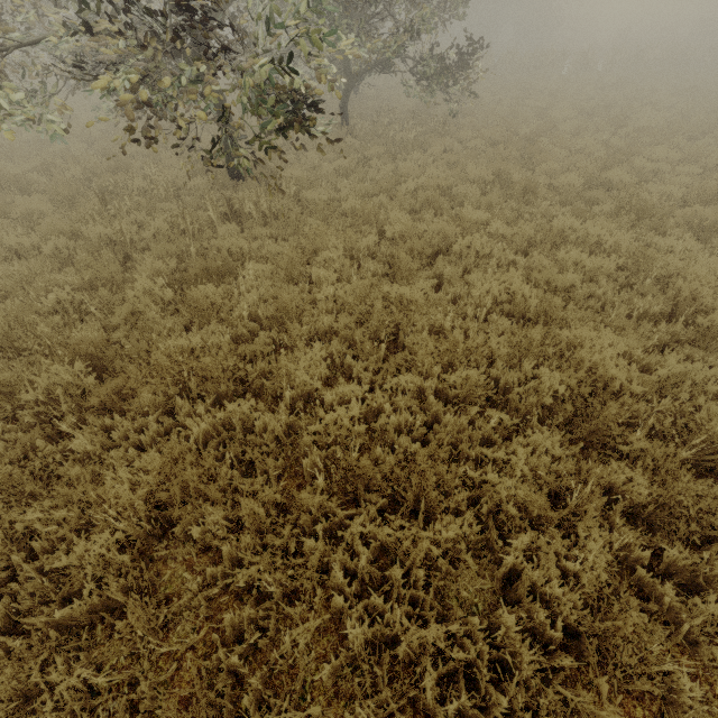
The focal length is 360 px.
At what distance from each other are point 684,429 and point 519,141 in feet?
38.1

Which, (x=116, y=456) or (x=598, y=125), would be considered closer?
(x=116, y=456)

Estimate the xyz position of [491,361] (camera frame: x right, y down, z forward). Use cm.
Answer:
(184, 4, 498)

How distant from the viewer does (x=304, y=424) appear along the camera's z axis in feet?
13.3

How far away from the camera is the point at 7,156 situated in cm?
1141

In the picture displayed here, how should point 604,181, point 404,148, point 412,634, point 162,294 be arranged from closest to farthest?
1. point 412,634
2. point 162,294
3. point 604,181
4. point 404,148

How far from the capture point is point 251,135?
1305cm

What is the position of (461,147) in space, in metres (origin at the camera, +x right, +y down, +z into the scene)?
(3.55, -7.31, 12.41)

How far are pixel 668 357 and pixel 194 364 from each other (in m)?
5.61

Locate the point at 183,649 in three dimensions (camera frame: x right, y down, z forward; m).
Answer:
(-1.32, 2.18, 2.70)

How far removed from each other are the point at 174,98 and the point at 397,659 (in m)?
7.01

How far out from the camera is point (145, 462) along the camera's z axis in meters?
3.20

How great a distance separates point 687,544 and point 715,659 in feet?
2.81

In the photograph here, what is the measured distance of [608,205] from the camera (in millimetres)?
7883

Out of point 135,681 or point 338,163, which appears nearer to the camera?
point 135,681

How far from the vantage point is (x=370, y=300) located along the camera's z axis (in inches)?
201

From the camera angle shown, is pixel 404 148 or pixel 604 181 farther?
pixel 404 148

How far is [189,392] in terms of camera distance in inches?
166

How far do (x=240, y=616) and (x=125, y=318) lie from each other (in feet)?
13.7

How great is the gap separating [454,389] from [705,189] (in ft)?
29.8

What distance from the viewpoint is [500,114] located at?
51.2 feet

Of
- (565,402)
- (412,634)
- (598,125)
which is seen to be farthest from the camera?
(598,125)

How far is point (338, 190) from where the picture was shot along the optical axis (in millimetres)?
9500
